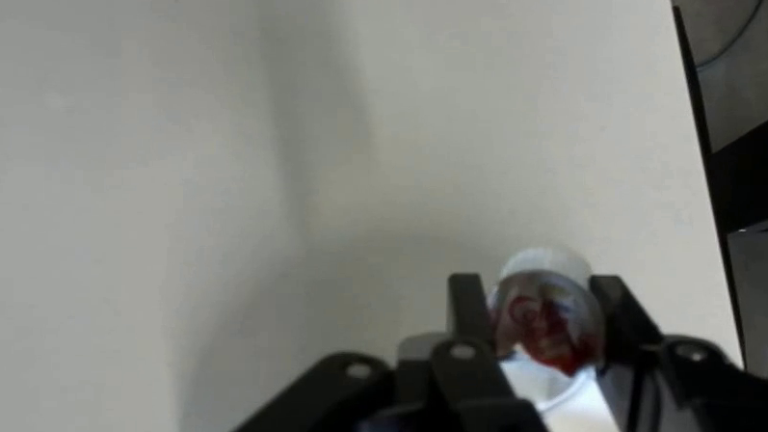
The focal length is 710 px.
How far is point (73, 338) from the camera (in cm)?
26.2
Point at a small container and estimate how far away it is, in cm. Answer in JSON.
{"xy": [546, 315], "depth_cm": 16.0}
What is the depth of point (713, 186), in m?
0.863
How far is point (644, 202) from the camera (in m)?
0.268
